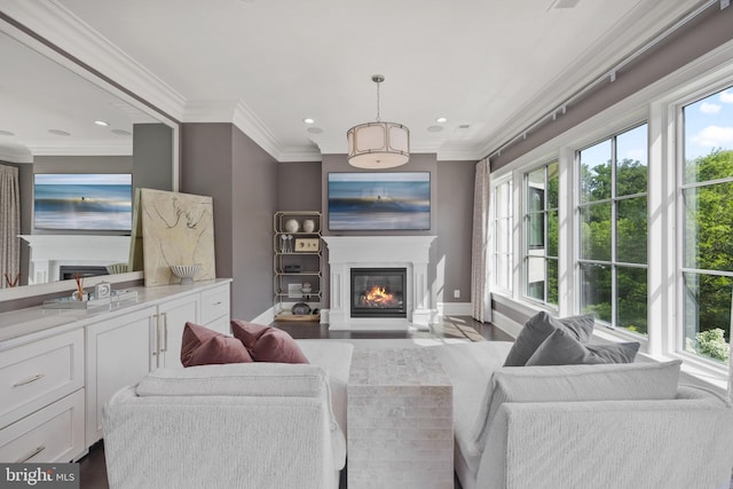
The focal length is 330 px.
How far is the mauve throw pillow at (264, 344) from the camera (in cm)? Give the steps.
Opposite edges: (230, 321), (308, 363)
Real size ≈ 39.9 cm
Apparent size = √((308 − 230)² + (363 − 321)²) = 89 px
Depth = focal length × real size / apparent size = 330 × 39.9 / 89 = 147.9 cm
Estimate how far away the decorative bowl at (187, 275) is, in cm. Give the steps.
Opposite edges: (170, 269), (200, 267)
Real size ≈ 29.2 cm
Apparent size = √((200 − 170)² + (269 − 267)²) = 30 px
Depth = focal length × real size / apparent size = 330 × 29.2 / 30 = 321.2 cm
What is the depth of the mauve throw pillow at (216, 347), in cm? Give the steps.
Opposite edges: (180, 360), (249, 354)
Real size ≈ 29.0 cm
Apparent size = √((249 − 180)² + (360 − 354)²) = 69 px
Depth = focal length × real size / apparent size = 330 × 29.0 / 69 = 138.7 cm
